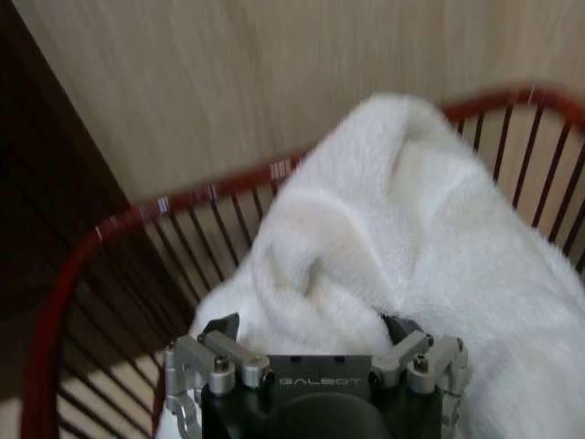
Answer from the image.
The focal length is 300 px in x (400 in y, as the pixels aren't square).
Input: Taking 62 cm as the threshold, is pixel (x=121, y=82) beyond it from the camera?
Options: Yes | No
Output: No
